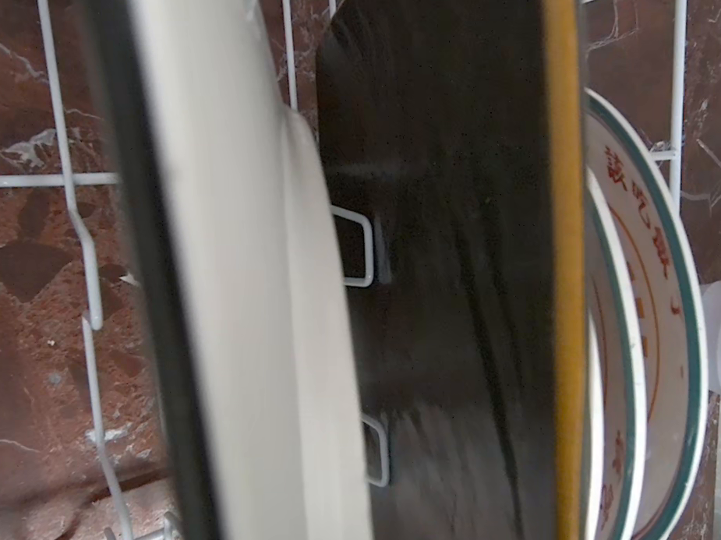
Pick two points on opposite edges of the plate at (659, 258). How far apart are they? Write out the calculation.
Real size ≈ 12.3 cm
Edge pixels: (635, 132), (670, 533)
Apparent size = √((670 - 635)² + (533 - 132)²) = 403 px
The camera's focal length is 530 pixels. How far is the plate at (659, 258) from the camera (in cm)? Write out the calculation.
Distance = focal length · real size / apparent size = 530 · 12.3 / 403 = 16.2 cm
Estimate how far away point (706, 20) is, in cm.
49.6
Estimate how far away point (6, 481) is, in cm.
22.3
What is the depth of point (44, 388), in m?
0.228
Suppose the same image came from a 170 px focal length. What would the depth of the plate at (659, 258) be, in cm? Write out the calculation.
Distance = focal length · real size / apparent size = 170 · 12.3 / 403 = 5.2 cm
